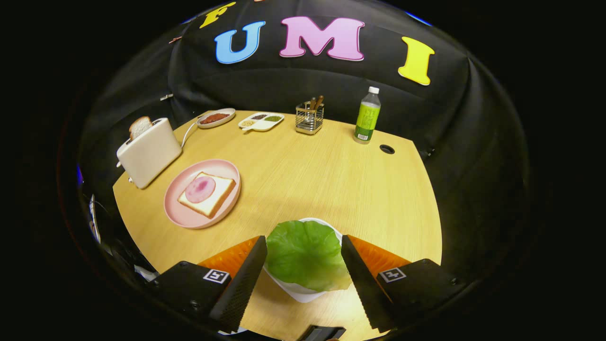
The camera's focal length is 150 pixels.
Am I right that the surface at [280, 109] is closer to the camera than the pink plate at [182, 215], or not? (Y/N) N
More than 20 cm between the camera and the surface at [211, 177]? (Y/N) Y
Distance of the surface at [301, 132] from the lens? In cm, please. 51.1 cm, roughly.
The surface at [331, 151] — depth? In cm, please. 43.7 cm from the camera.
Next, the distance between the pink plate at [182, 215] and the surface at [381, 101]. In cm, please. Somewhere around 80.8 cm.
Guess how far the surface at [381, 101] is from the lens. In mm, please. 543 mm, roughly.
